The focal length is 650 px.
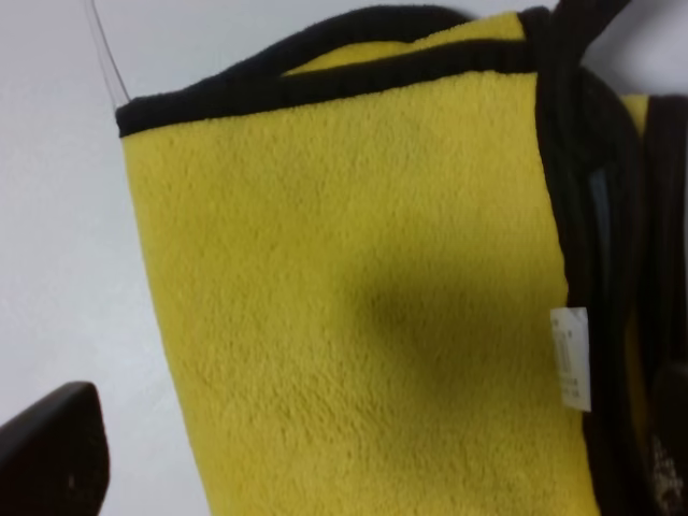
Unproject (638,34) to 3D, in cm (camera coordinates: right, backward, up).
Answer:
(9.5, -21.2, 7.1)

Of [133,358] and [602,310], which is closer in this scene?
[602,310]

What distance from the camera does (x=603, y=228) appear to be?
0.192 m

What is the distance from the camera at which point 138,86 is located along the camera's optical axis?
249 millimetres

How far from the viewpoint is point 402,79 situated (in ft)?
0.661

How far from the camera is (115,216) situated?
25.3cm

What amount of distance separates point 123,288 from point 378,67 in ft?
0.425

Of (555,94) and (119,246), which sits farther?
(119,246)

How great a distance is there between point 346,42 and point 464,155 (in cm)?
5.6

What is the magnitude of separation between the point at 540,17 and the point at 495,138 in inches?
1.54

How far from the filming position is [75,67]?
0.254 m

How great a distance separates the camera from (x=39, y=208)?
0.259m

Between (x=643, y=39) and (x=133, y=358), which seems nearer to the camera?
(x=643, y=39)

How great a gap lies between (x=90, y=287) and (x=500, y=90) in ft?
0.553

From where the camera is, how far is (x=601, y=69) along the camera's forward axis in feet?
0.705

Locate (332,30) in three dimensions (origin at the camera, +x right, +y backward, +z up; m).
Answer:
(-0.003, -0.216, 0.074)

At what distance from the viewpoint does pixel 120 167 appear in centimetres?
25.2

